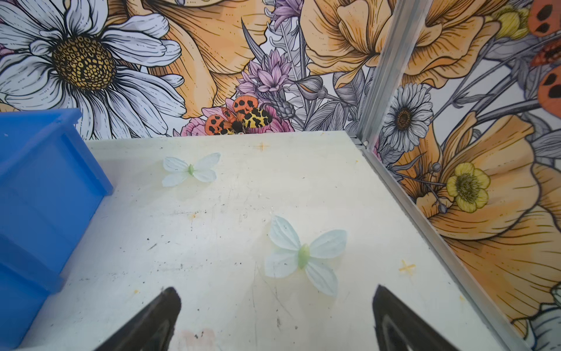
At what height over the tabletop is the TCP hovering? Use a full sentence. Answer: The fingertips are 12.8cm off the tabletop.
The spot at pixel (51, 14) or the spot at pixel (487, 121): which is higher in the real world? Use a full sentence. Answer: The one that's higher is the spot at pixel (51, 14).
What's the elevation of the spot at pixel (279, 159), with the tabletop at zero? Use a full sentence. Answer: The spot at pixel (279, 159) is 0.0cm above the tabletop.
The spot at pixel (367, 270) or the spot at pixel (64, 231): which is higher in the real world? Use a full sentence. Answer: The one that's higher is the spot at pixel (64, 231).
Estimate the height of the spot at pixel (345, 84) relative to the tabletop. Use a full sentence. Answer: Relative to the tabletop, the height of the spot at pixel (345, 84) is 9.0cm.
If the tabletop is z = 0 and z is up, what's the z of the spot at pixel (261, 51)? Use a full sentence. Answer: Relative to the tabletop, the height of the spot at pixel (261, 51) is 14.8cm.
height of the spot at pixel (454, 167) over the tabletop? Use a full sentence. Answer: Relative to the tabletop, the height of the spot at pixel (454, 167) is 5.0cm.
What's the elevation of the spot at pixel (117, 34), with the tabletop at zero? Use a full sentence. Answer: The spot at pixel (117, 34) is 16.9cm above the tabletop.
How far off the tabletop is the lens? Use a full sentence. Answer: The lens's height over the tabletop is 22.9cm.
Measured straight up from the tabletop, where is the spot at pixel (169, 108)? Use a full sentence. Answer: Measured up from the tabletop, the spot at pixel (169, 108) is at 4.7cm.
